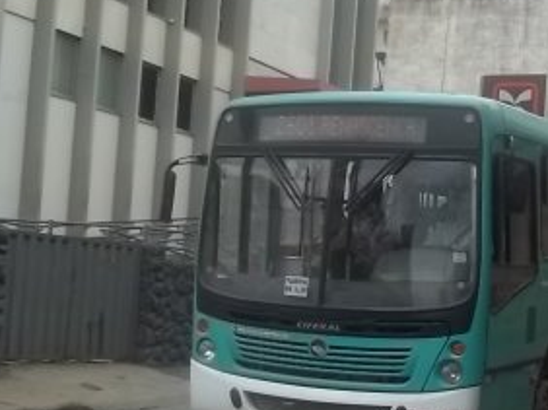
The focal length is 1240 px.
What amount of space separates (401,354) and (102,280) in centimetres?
730

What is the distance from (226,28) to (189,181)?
3.27 meters

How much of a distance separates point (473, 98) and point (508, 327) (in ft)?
6.09

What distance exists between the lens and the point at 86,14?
65.9 feet

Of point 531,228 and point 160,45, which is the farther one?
point 160,45

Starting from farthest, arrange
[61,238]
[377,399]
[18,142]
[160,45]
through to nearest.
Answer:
1. [160,45]
2. [18,142]
3. [61,238]
4. [377,399]

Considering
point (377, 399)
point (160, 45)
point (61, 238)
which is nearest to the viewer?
point (377, 399)

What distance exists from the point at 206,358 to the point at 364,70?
68.4 feet

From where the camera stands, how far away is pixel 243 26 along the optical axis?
80.5 ft

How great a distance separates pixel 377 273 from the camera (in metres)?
9.69

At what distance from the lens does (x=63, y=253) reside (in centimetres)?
1536

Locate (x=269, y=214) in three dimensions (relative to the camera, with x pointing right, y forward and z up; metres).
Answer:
(-0.04, 10.15, -0.08)

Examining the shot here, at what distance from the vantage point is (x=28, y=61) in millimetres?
18817

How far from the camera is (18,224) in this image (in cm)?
1622

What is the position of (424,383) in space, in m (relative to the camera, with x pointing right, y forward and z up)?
(1.15, 9.44, -1.37)

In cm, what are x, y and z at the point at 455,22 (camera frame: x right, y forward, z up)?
(739, 5122, 741)

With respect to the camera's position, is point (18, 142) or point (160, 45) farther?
point (160, 45)

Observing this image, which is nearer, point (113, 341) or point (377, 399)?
point (377, 399)

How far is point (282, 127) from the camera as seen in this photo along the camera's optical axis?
1030 centimetres

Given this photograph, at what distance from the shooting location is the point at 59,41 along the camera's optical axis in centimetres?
1979

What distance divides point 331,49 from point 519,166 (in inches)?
738

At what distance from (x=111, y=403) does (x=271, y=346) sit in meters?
4.14

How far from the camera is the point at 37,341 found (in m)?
15.0
